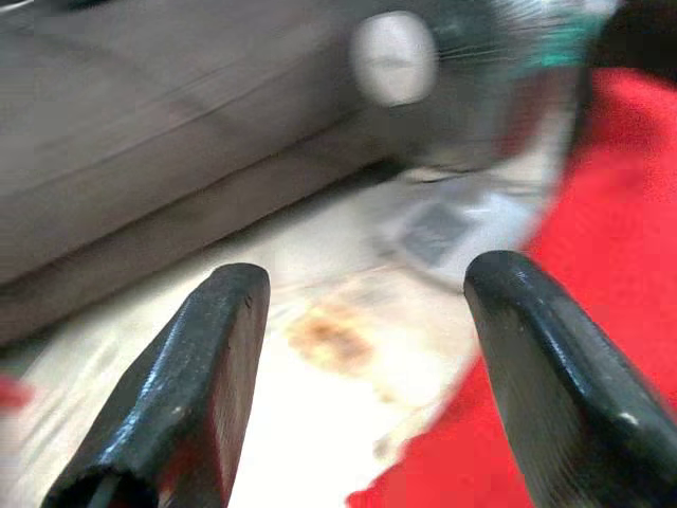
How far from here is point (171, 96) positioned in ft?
1.858

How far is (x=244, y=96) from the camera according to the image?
605 millimetres

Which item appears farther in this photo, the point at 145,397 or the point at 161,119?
the point at 161,119

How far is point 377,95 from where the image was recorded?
53.0 centimetres

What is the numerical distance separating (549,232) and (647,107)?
105 mm

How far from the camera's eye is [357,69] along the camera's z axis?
0.542m

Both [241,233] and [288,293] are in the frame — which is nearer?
[288,293]

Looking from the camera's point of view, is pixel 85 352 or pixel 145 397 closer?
pixel 145 397

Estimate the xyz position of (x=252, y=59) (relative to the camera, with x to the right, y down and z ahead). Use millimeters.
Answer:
(-121, -271, 591)

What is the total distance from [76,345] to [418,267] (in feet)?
2.090

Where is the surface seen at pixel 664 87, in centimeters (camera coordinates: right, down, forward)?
(23.3, -11.9, 30.1)

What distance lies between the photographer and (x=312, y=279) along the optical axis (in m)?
0.789

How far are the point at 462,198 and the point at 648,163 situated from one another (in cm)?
49.7

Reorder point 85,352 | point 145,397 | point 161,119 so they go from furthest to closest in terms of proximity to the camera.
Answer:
point 85,352 → point 161,119 → point 145,397

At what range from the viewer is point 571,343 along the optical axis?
6.4 cm

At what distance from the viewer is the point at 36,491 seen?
0.599 m

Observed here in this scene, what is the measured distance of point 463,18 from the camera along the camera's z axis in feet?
1.536

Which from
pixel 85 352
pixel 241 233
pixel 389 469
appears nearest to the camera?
pixel 389 469

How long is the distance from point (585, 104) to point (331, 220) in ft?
1.815

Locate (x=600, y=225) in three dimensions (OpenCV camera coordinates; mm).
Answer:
(181, -19, 292)

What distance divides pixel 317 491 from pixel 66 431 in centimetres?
41.1

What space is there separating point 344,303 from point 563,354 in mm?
686

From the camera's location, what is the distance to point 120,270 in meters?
0.740
